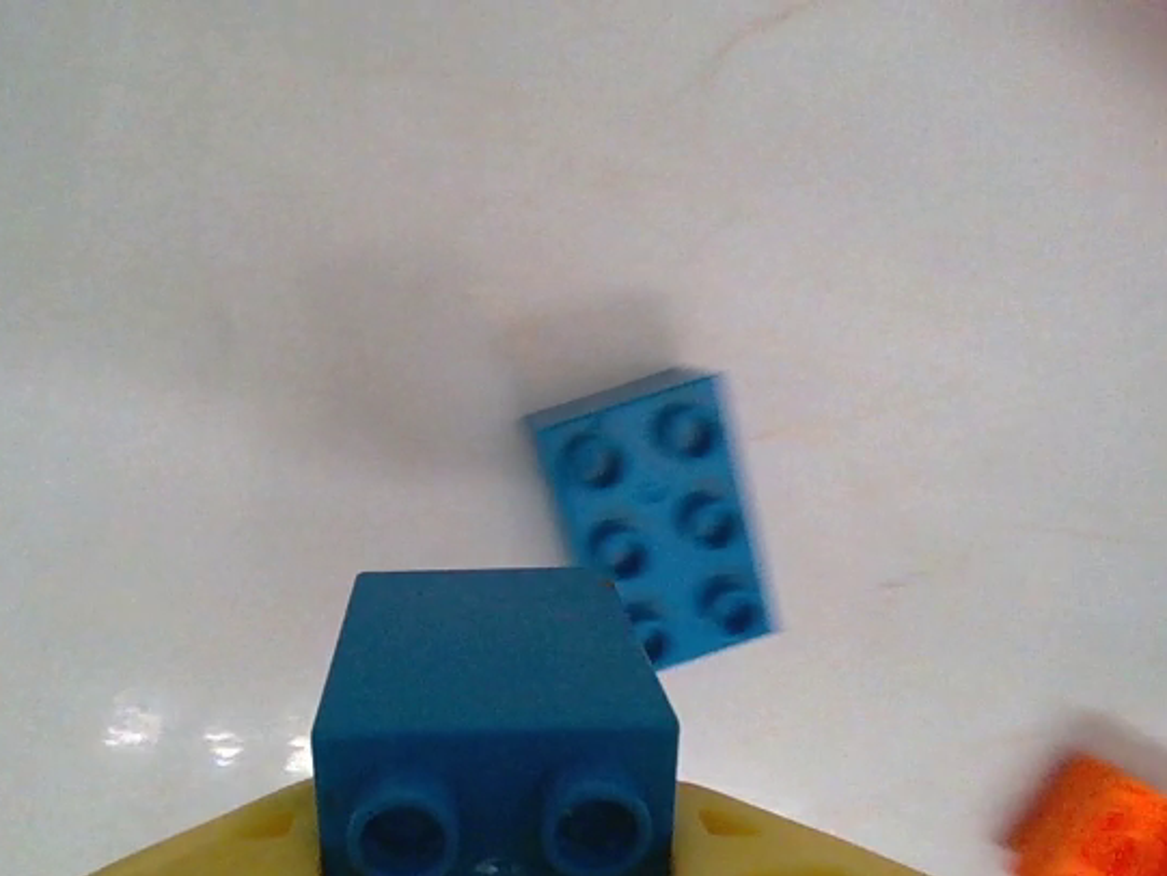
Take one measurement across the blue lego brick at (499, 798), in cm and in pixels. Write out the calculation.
True span ~ 3.1 cm
Edge pixels: (319, 803), (674, 795)
Apparent span = sqrt((674 - 319)**2 + (803 - 795)**2) = 355 px
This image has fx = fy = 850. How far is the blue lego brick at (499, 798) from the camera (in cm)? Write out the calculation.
Distance = focal length * true span / apparent span = 850 * 3.1 / 355 = 7.4 cm
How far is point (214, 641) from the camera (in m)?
0.159
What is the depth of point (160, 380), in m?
0.147
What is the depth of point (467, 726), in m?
0.073
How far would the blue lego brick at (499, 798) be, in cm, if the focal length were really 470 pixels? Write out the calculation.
Distance = focal length * true span / apparent span = 470 * 3.1 / 355 = 4.1 cm
